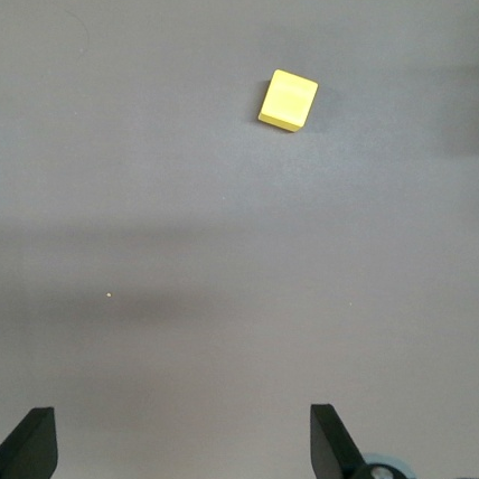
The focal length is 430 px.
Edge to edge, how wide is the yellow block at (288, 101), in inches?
2.0 in
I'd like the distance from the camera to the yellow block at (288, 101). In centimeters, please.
47.7 cm
